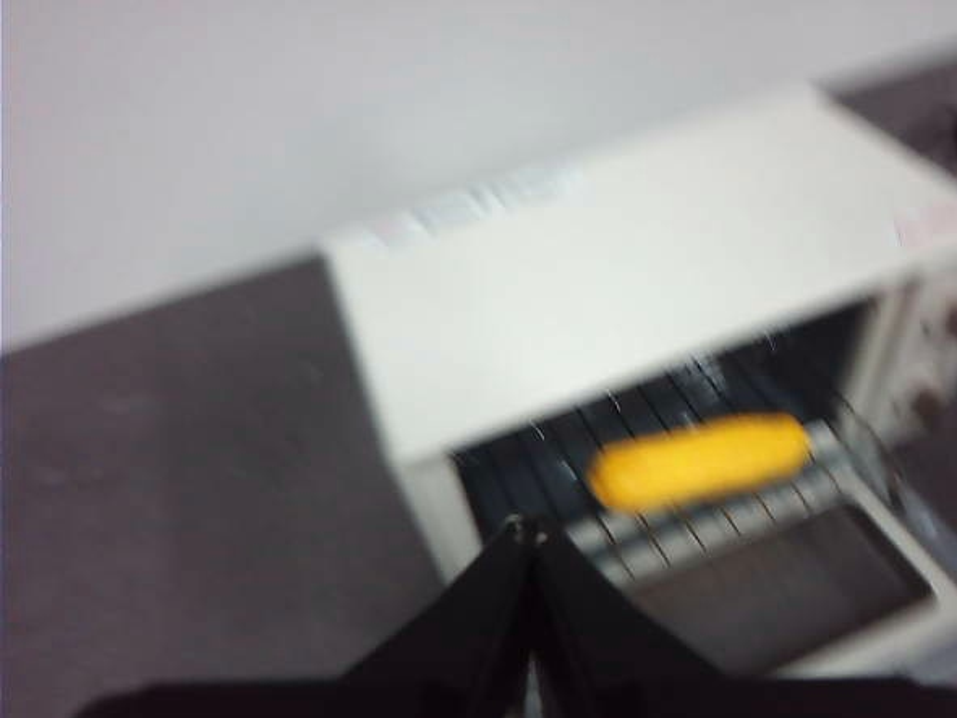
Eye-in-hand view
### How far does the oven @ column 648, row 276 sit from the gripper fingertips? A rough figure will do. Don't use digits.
Thirty centimetres

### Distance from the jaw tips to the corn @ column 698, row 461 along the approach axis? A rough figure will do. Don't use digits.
Thirty centimetres

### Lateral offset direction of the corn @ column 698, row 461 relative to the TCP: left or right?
Right

